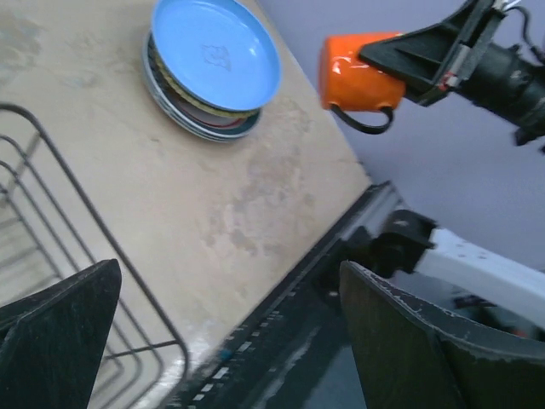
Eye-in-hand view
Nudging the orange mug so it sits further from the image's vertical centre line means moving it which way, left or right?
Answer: Right.
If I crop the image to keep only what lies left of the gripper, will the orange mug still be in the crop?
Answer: No.
